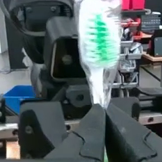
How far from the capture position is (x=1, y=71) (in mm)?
4429

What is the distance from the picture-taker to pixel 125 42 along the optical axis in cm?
215.8

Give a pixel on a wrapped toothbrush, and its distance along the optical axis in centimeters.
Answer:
(96, 35), 10.8 centimeters

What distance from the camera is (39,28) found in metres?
0.236

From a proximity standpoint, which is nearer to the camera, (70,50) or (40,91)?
(70,50)

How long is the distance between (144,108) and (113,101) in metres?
0.048

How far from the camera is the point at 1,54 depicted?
5325 mm

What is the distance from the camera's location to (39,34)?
235 mm

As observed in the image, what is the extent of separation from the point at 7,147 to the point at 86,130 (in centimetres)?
13.6

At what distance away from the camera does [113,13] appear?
0.361ft

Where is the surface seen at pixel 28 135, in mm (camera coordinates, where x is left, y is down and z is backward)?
(37, 39, -162)

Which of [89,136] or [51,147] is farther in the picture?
[51,147]

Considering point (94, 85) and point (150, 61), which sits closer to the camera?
point (94, 85)

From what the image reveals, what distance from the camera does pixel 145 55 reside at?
2265 mm

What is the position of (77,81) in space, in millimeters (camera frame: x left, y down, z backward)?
(3, 0, -202)

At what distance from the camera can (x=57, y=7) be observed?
0.758ft

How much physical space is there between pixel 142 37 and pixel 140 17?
204mm

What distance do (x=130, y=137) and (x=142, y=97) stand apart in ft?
0.456
